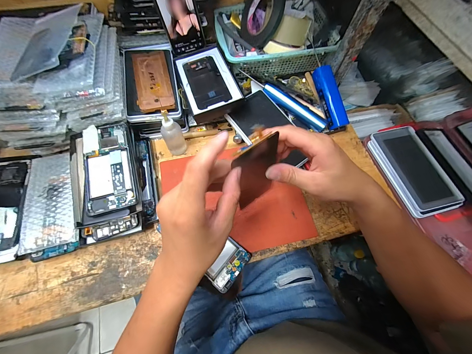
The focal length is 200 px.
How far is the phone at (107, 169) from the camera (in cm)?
33.5
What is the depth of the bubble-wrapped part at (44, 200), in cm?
35.5
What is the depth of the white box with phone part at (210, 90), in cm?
40.9
